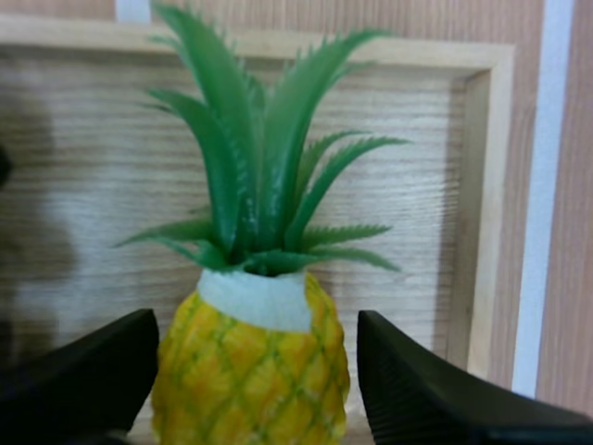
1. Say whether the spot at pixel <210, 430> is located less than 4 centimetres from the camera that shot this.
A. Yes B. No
B
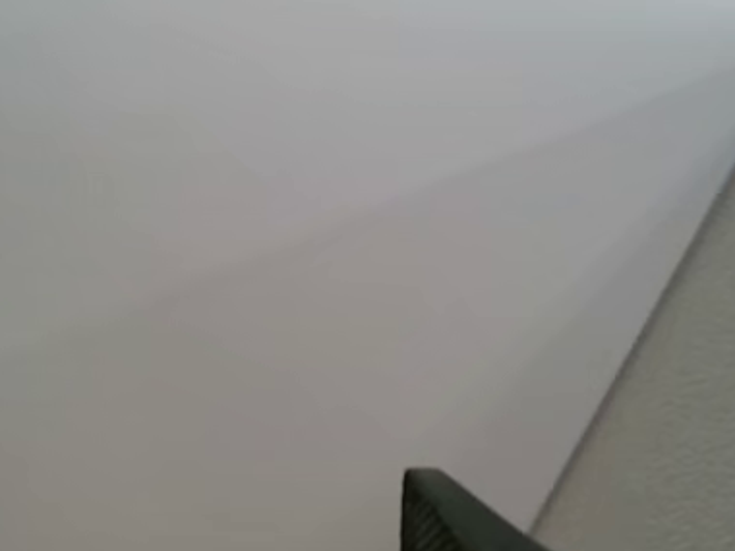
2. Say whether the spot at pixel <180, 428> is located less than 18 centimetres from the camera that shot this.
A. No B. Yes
A
